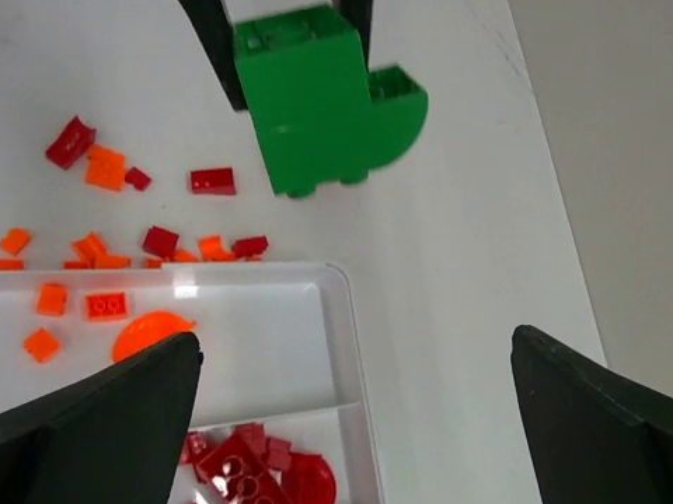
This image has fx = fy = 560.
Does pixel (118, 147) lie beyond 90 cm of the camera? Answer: nope
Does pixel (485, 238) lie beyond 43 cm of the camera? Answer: yep
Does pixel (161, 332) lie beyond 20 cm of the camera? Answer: yep
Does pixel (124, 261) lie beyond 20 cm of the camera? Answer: yep
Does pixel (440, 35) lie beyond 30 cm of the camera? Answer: yep
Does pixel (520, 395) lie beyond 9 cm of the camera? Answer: yep
